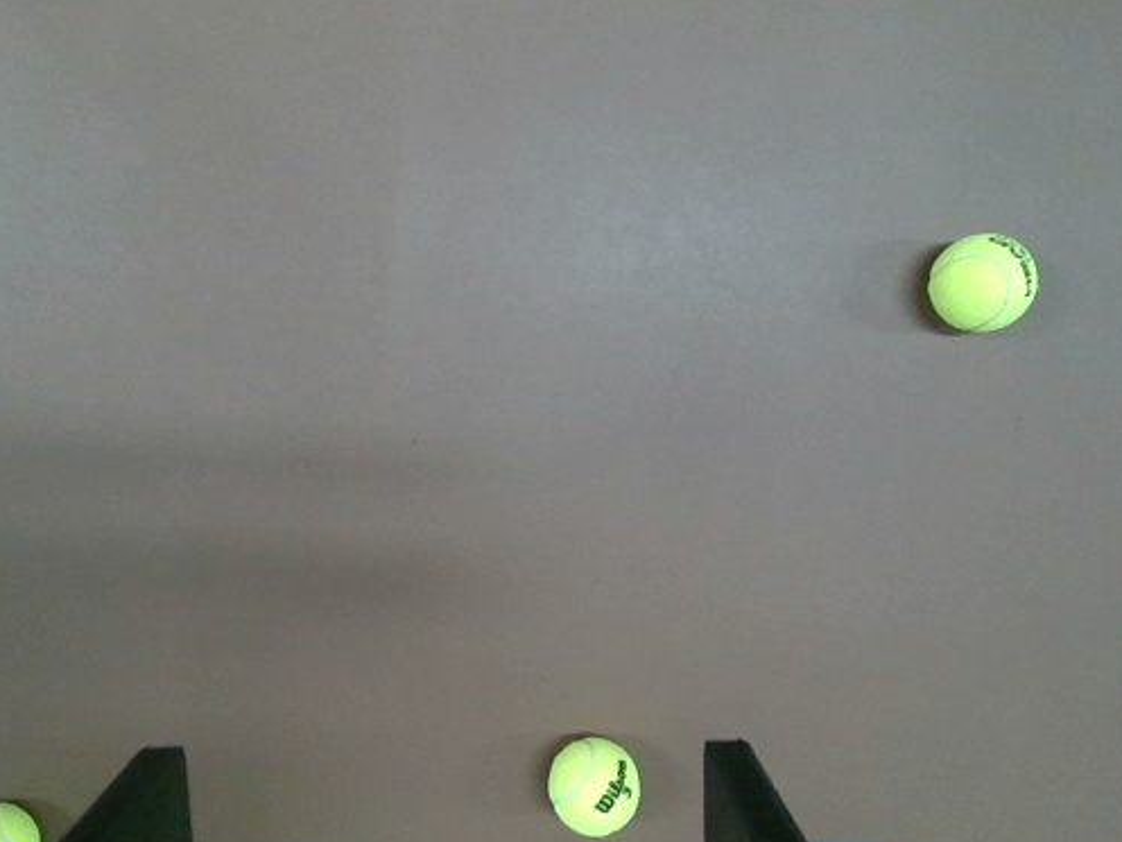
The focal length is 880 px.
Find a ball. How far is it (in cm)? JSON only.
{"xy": [985, 275], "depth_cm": 57.4}
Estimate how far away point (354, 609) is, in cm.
66.6
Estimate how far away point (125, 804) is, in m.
0.138
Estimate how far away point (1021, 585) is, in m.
0.656
